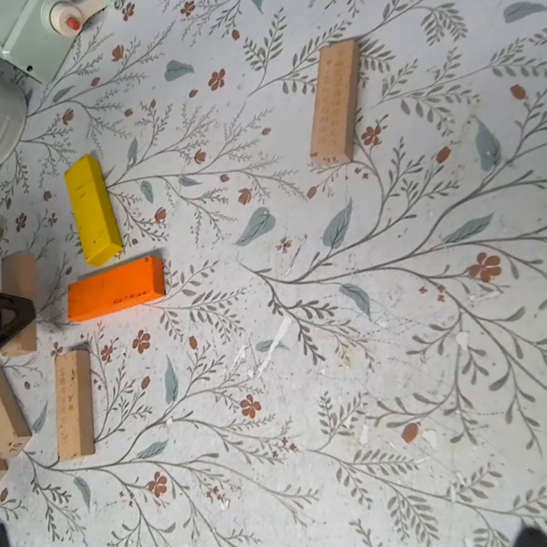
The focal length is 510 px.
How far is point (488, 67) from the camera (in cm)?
30.1
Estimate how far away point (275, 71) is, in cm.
38.0
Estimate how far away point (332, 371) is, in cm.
31.0
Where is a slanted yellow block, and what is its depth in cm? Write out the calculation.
Location: (99, 234)
Opposite edges: (80, 159), (106, 261)
Size in pixels = √((106 - 80)² + (261 - 159)²) = 105 px
Real size ≈ 9.3 cm
Depth = focal length × real size / size in pixels = 510 × 9.3 / 105 = 45.2 cm
